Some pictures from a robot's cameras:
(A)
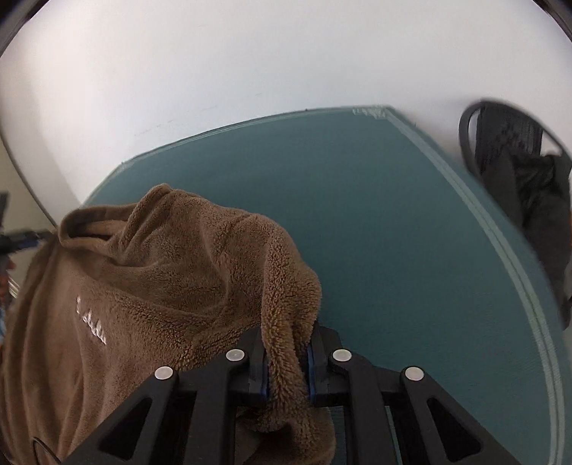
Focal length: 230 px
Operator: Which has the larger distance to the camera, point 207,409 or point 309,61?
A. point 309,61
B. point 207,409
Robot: A.
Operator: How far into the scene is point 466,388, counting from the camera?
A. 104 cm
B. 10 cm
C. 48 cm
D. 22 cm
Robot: B.
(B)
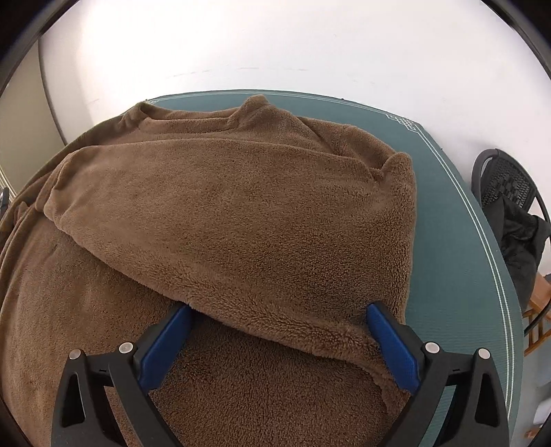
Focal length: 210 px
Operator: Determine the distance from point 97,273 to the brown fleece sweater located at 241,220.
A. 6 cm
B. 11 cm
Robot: B.
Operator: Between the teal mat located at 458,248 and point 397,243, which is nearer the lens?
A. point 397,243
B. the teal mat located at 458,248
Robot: A.
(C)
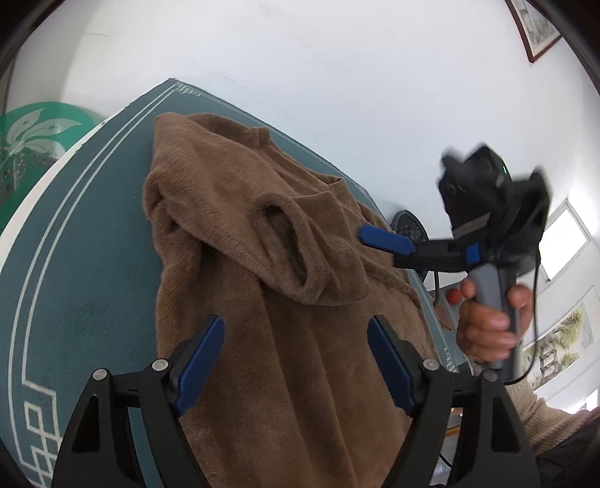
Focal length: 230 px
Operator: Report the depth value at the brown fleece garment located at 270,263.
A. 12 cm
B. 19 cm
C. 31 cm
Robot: B.
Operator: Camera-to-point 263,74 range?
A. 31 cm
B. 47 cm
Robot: B.
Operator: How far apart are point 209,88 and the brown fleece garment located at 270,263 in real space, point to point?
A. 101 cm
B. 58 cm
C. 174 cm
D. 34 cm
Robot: B.
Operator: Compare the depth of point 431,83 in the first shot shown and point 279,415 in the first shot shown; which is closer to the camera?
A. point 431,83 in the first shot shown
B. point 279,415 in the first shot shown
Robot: B.
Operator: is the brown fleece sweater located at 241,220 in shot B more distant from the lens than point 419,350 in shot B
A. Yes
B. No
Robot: A.
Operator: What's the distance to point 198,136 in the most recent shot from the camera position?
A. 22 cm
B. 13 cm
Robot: A.
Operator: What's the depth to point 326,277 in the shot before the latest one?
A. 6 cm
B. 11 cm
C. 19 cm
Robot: B.
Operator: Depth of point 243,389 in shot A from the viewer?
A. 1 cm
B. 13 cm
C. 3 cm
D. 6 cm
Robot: D.
